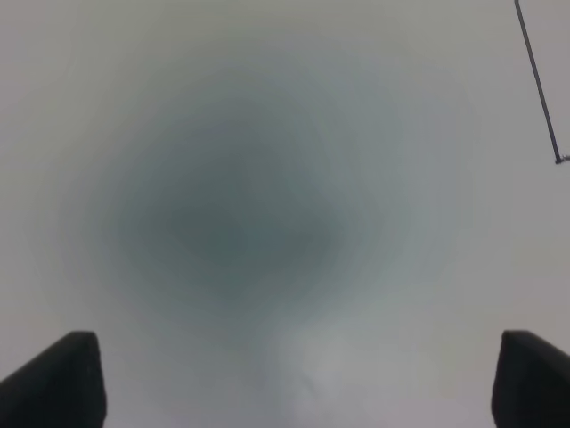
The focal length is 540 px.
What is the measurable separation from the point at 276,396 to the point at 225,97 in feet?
0.581

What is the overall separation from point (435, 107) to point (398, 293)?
0.113 metres

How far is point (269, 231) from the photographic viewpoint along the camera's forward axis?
0.318 m

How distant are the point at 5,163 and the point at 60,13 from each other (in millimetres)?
91

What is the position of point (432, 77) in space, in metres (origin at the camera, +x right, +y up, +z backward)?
(0.085, 0.084, -0.325)

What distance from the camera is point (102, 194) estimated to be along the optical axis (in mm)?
313

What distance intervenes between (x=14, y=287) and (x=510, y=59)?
1.047ft

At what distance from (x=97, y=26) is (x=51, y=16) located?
0.088 feet

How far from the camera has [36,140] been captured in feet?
1.021

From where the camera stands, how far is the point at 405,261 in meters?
0.322

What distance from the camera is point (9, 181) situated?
1.017 feet

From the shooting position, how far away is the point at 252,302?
317mm

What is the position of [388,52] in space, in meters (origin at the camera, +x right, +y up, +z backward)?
(0.059, 0.098, -0.324)

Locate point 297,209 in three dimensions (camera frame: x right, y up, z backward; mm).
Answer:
(5, 4, -319)

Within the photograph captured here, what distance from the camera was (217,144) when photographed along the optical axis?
1.040 feet

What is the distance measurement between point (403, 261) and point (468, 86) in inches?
4.43

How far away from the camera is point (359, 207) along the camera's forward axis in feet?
1.054

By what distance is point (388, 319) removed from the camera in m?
0.321
